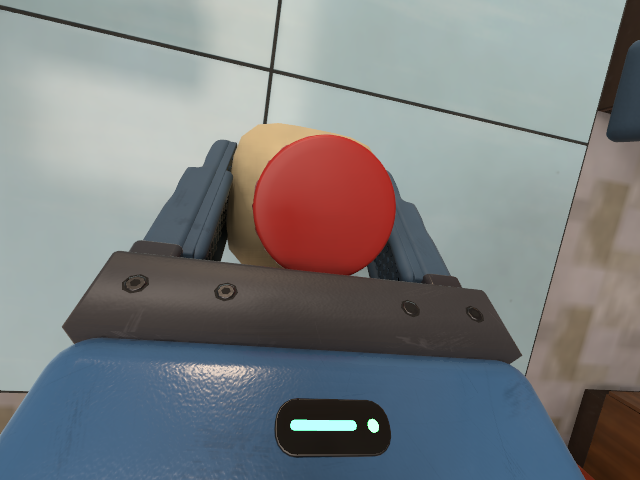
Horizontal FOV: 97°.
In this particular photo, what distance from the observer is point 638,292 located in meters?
1.450

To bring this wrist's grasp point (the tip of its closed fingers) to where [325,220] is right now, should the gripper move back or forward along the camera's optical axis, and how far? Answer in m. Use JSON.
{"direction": "back", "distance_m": 0.075}

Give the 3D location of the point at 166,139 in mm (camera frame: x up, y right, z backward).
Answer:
(82, -125, -229)

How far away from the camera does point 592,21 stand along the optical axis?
0.891 feet

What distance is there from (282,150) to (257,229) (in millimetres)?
21

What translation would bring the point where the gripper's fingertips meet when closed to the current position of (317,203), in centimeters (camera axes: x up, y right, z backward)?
(-2.3, 0.8, 7.6)

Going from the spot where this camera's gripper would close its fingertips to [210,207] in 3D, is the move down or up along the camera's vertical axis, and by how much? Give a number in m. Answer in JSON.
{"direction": "down", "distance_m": 0.021}

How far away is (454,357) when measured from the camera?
0.064m

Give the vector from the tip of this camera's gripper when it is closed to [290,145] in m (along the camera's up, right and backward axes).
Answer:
(-0.009, 0.002, 0.079)

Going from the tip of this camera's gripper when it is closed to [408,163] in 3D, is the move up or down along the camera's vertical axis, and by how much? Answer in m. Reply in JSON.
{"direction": "up", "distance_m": 0.039}

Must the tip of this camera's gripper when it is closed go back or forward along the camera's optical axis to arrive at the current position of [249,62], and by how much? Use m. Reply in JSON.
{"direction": "forward", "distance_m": 0.081}

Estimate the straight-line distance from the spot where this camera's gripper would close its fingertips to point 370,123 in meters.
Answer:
0.137

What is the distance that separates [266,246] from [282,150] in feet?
0.081

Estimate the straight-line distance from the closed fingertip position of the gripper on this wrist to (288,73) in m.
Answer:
0.140

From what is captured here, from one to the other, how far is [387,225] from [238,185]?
65 millimetres

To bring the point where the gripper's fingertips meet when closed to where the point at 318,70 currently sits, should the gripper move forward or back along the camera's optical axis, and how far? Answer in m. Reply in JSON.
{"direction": "forward", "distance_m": 0.090}

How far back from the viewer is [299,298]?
63 millimetres

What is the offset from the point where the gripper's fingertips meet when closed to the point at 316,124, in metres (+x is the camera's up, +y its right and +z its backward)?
(0.068, 0.006, -0.096)

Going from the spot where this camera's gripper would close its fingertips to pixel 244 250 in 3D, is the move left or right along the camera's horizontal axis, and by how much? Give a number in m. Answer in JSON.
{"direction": "left", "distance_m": 0.022}

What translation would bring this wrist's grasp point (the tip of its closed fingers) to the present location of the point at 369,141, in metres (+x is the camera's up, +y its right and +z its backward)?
(0.057, 0.054, -0.106)
